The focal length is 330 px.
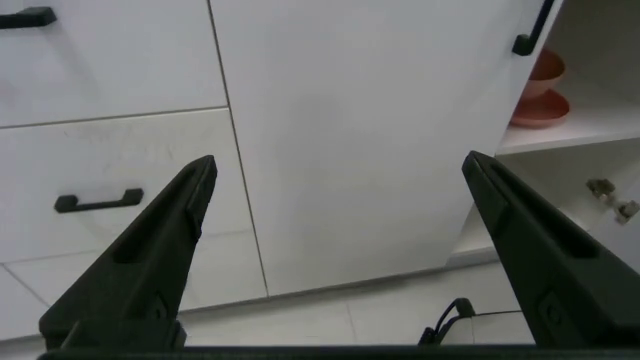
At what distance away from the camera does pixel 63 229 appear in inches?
17.68

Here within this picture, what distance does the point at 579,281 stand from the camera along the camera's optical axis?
7.1 cm

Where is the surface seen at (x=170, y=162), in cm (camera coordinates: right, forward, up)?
(-18.4, 40.2, 2.8)

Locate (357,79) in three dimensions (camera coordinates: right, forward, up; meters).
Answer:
(0.046, 0.379, 0.123)

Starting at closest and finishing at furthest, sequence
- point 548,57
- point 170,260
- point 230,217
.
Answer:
1. point 170,260
2. point 230,217
3. point 548,57

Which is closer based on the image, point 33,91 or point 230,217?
point 33,91

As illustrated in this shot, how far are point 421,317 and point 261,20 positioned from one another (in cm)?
68.3

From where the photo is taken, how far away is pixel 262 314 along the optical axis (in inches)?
28.50

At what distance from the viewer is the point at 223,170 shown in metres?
0.423

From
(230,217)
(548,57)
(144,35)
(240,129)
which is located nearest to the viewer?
(144,35)

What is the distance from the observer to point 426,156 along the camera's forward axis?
0.483 meters

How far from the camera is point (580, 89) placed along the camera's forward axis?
67.5cm

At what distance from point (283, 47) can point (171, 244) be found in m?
0.298

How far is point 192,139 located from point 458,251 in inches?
23.82

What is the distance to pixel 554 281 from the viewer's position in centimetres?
7.8

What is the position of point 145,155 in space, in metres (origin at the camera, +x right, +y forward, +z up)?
(-0.209, 0.390, 0.036)

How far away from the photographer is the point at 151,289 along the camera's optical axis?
0.075 m

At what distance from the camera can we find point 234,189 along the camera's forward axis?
17.60 inches

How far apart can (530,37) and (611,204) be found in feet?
1.813

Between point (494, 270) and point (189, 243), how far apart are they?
2.907 ft

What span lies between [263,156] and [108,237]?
0.265 meters

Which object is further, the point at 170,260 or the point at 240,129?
the point at 240,129
